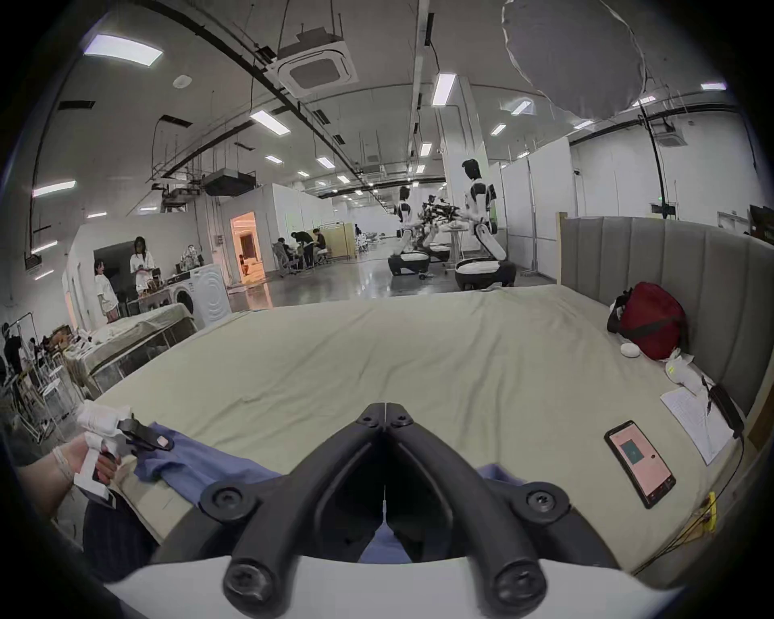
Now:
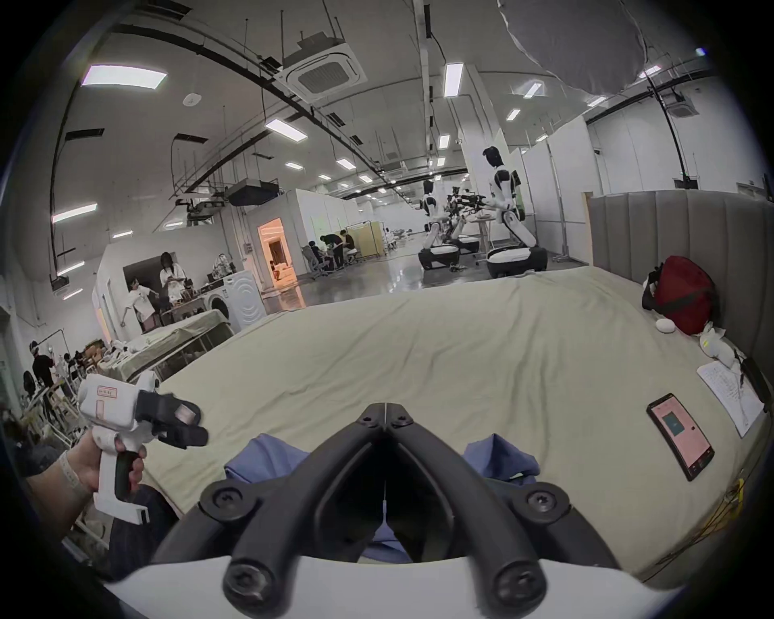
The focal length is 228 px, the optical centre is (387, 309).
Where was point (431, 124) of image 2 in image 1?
[416, 131]
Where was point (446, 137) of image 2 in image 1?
[429, 145]
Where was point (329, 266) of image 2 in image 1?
[298, 265]
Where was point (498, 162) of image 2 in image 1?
[476, 175]
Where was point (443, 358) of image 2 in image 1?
[400, 373]
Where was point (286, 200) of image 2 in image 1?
[261, 194]
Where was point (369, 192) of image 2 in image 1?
[345, 192]
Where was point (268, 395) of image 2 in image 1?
[224, 400]
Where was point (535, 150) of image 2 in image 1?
[514, 166]
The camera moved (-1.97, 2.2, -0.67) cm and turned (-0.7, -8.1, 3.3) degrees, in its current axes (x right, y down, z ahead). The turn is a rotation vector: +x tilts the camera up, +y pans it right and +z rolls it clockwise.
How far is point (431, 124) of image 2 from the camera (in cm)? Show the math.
Match in image 1: (416, 131)
Lens distortion: too large to triangulate
Estimated depth ≈ 553.1 cm
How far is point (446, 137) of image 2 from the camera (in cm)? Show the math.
Match in image 1: (429, 145)
Lens distortion: too large to triangulate
Estimated depth ≈ 539.4 cm
